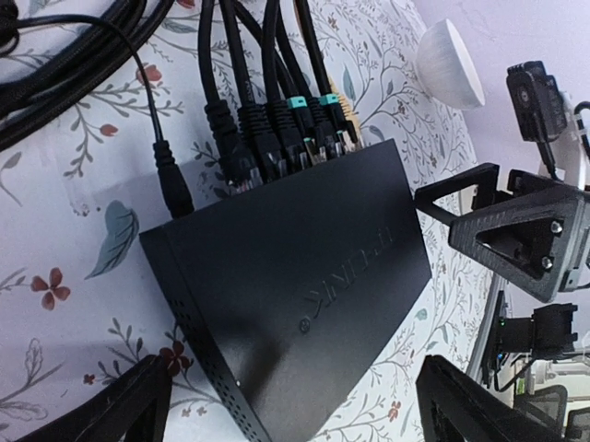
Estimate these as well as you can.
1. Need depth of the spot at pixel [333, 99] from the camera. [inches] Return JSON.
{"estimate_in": 6.3}
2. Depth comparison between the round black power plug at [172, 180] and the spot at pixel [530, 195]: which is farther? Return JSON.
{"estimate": "spot at pixel [530, 195]"}
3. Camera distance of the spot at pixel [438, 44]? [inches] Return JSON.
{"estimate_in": 11.3}
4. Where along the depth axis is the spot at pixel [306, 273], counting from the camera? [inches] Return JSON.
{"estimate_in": 4.6}
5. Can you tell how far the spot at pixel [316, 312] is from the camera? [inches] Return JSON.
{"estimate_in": 4.6}
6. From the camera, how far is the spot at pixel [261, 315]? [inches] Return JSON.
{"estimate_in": 3.9}
